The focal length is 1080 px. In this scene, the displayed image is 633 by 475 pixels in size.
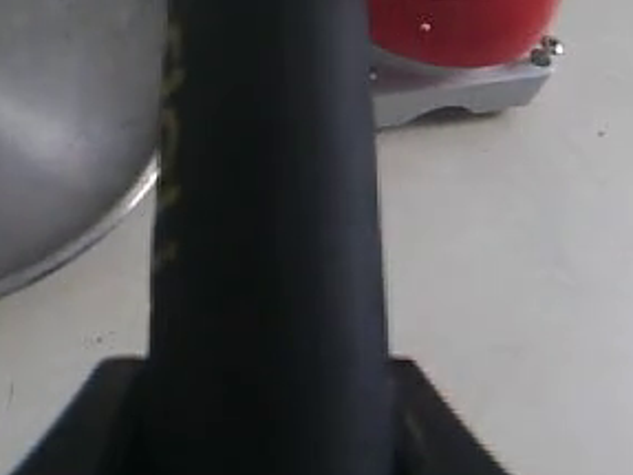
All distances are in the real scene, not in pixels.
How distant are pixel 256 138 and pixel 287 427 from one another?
26 millimetres

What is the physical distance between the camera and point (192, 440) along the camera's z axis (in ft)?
0.30

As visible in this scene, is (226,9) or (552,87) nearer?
(226,9)

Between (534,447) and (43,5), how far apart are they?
20.7 cm

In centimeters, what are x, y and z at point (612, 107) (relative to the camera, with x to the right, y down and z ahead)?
(10.9, -4.9, 40.8)

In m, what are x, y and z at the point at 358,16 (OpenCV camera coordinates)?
(0.004, -0.022, 0.109)

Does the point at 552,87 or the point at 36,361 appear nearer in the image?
the point at 36,361

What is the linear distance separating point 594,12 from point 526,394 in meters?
0.17

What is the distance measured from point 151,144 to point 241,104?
0.755 feet

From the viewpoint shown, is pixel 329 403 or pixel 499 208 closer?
pixel 329 403

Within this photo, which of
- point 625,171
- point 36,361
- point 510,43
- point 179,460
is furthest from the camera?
point 625,171

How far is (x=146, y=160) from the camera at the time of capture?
0.32 m

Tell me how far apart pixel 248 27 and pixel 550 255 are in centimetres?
27.9

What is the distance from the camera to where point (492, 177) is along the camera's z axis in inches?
14.79

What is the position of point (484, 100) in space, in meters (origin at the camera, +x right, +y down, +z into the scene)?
(0.057, -0.047, 0.372)

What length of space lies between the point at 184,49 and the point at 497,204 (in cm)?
27.6

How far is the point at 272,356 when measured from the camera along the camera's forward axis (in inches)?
3.64

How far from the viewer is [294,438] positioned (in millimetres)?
91

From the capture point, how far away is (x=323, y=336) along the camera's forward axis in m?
0.09

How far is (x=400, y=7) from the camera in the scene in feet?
1.10

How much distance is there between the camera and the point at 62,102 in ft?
1.09

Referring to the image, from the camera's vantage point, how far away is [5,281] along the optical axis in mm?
290

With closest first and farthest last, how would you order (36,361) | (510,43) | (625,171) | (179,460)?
(179,460) < (36,361) < (510,43) < (625,171)
